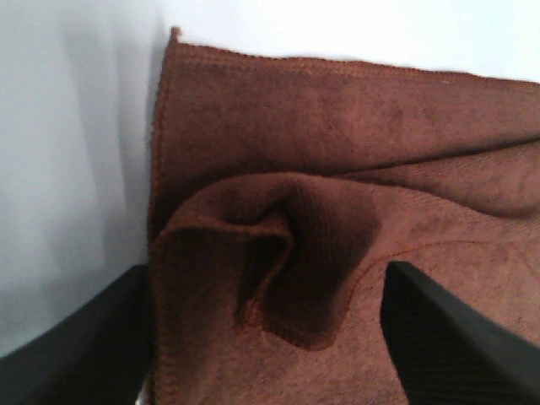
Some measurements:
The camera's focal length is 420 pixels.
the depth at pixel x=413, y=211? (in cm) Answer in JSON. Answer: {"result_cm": 15.4}
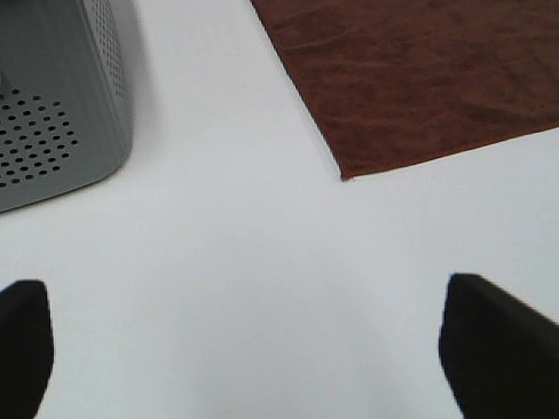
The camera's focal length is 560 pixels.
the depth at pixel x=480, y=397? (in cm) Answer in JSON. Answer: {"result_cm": 11.1}
